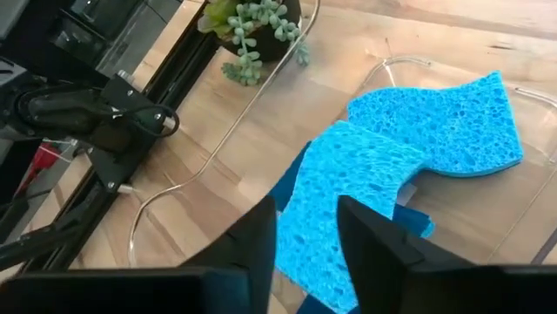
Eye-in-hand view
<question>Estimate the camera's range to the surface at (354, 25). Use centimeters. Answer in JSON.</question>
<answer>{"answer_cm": 28.4}</answer>
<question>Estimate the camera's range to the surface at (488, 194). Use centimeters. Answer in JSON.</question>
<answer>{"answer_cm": 17.8}</answer>
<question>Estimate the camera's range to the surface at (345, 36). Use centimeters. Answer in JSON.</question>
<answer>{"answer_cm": 28.5}</answer>
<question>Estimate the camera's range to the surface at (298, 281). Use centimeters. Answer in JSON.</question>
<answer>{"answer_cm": 16.5}</answer>
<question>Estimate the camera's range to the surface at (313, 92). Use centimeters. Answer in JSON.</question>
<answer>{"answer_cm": 28.0}</answer>
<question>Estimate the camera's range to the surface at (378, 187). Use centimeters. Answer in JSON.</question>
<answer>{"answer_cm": 16.3}</answer>
